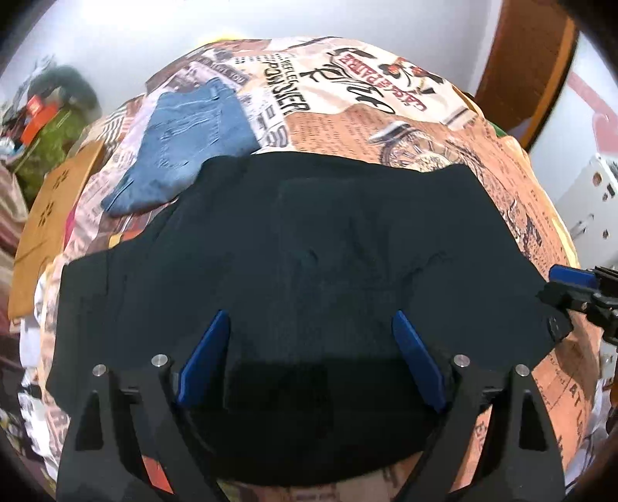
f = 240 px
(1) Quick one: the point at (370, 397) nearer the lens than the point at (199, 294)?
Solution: yep
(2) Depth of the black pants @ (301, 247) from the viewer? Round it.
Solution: roughly 6 inches
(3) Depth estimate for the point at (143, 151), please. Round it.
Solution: roughly 12 inches
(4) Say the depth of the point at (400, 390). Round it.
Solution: roughly 4 inches
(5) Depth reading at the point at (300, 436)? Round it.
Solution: roughly 4 inches
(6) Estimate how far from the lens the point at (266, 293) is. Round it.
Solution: roughly 5 inches
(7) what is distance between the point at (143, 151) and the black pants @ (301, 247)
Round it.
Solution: roughly 14 inches
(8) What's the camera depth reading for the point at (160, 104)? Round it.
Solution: roughly 14 inches
